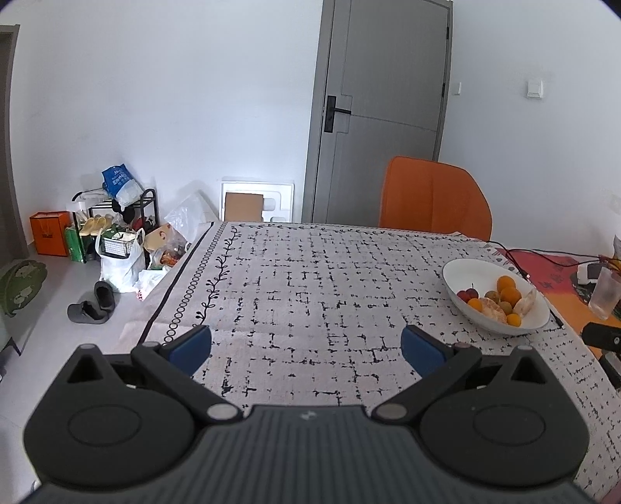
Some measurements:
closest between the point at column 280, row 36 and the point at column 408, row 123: The point at column 280, row 36.
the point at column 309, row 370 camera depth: 0.28 m.
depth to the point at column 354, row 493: 0.04 m.
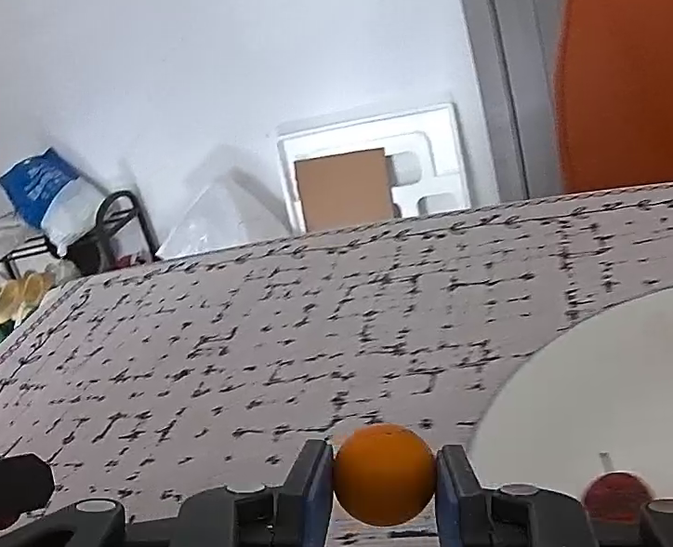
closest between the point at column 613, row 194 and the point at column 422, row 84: The point at column 613, row 194.
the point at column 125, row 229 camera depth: 1.98 m.
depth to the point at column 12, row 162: 2.05 m.
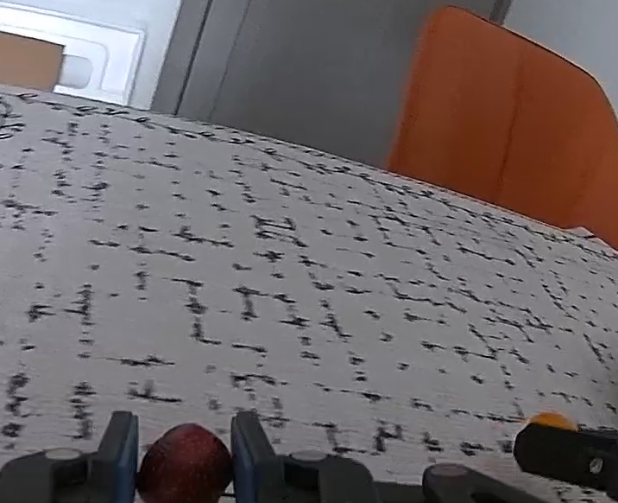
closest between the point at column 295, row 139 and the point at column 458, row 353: The point at column 458, row 353.
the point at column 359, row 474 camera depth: 0.10 m.
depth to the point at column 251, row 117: 1.74 m.
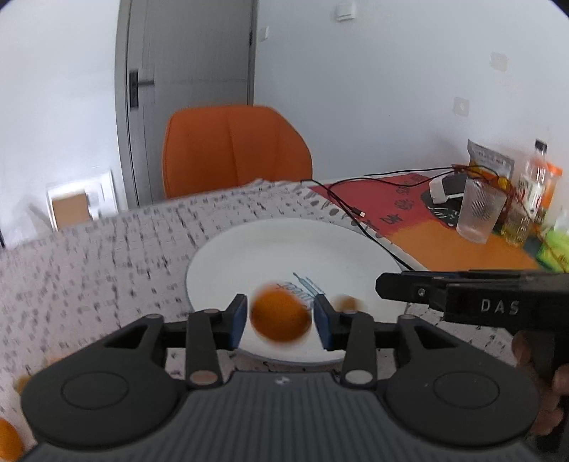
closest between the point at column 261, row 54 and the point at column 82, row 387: The point at column 82, row 387.
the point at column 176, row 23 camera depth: 1.10 m.
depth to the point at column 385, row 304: 0.23 m.
